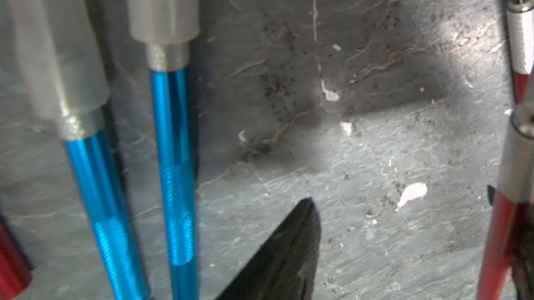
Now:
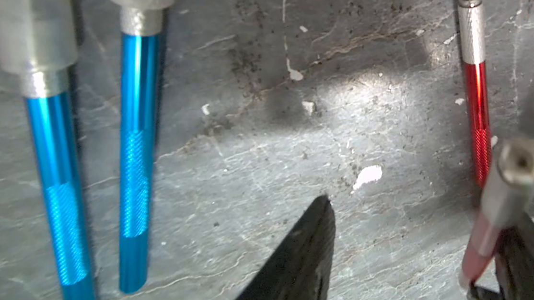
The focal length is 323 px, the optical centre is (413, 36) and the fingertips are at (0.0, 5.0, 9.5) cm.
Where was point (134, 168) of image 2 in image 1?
[176, 201]
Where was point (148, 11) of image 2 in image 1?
[172, 46]
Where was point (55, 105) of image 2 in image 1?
[92, 145]
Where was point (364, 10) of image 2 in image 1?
[401, 22]
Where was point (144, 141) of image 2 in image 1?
[182, 174]
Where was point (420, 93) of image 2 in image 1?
[466, 106]
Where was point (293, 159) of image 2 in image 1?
[334, 180]
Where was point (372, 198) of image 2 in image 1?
[417, 214]
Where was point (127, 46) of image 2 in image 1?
[156, 82]
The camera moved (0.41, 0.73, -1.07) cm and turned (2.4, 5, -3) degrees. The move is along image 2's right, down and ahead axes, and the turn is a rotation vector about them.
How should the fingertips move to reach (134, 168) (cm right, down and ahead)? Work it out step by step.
Match in image 1: (176, 201)
Lens distortion: small
Corrected for the turn = (176, 201) rotated by (-2.4, -5, 3) degrees = (113, 217)
Shift in y = 217 − 168 = 49 px
Pixels from centre = 217 − 36 = 181 px
Depth = (focal length × move down − pixels from centre × move ahead) / shift = (323 × 0.73 − 181 × (-1.07)) / 49 = (235.79 − (-193.67)) / 49 = 429.46 / 49 = 8.8 cm
Right of the camera ≈ -7.6 cm
Down from the camera ≈ 3.4 cm
From the fingertips = (right, down, depth) − fingertips = (-7.6, 3.4, 8.8) − (0.0, 5.0, 9.5) = (-7.6, -1.6, -0.7) cm
Would closing now pinch that exact spot? no
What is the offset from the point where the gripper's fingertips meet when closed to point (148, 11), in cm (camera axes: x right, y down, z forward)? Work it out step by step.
Match in image 1: (172, 46)
Lens distortion: small
Corrected for the turn = (172, 46) rotated by (-2.4, -5, 3) degrees = (124, 46)
Shift in y = 46 − 11 = 35 px
Pixels from centre = 46 − 36 = 10 px
Depth = (focal length × move down − pixels from centre × move ahead) / shift = (323 × 0.73 − 10 × (-1.07)) / 35 = (235.79 − (-10.7)) / 35 = 246.49 / 35 = 7.0 cm
Right of the camera = (x − centre x) × depth / focal length = (148 − 413) × 7.0 / 323 = -5.7 cm
Down from the camera = (y − centre y) × depth / focal length = (11 − 36) × 7.0 / 323 = -0.5 cm
From the fingertips = (right, down, depth) − fingertips = (-5.7, -0.5, 7.0) − (0.0, 5.0, 9.5) = (-5.7, -5.5, -2.5) cm
Would closing now pinch that exact spot? no
